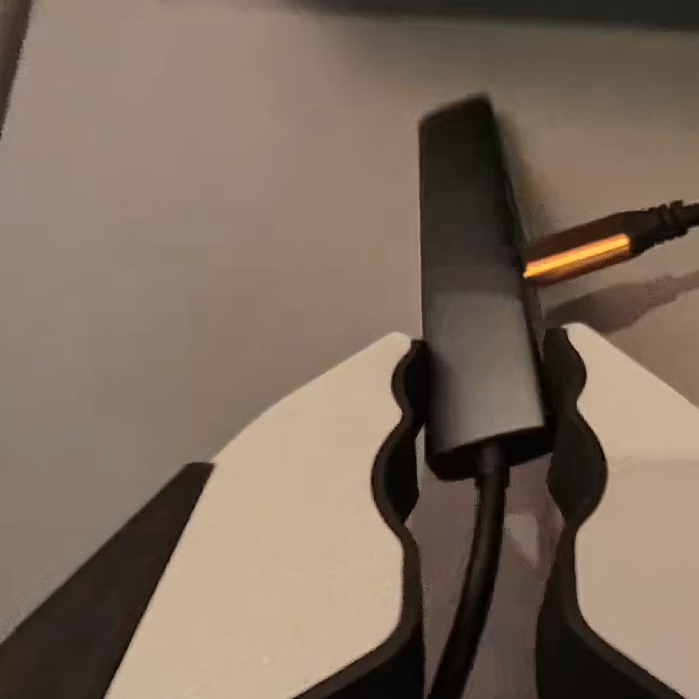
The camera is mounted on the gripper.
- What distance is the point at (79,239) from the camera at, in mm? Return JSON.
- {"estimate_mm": 284}
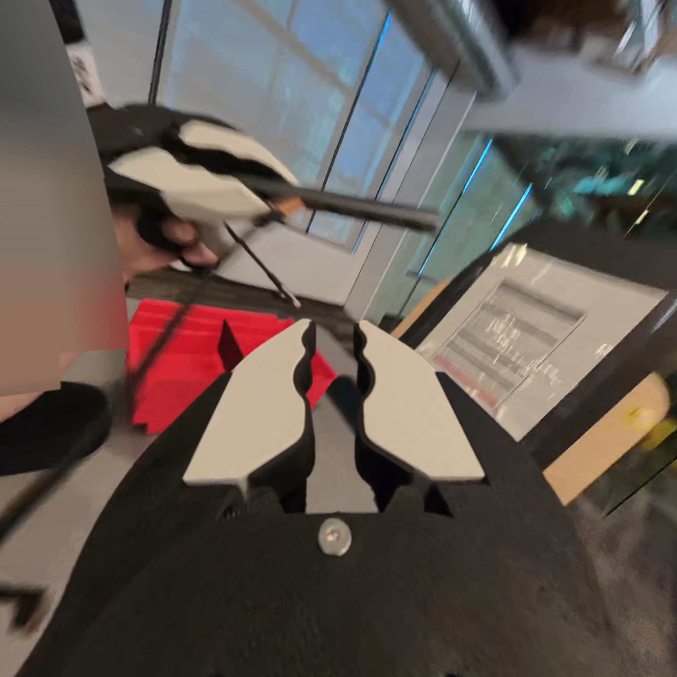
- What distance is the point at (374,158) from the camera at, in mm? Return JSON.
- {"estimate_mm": 3190}
